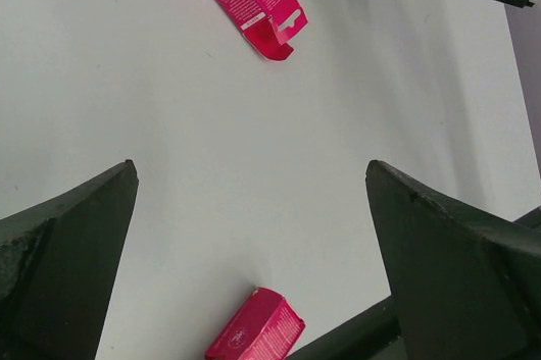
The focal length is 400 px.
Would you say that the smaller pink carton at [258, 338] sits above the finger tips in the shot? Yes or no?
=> no
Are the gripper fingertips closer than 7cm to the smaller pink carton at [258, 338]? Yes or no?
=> no
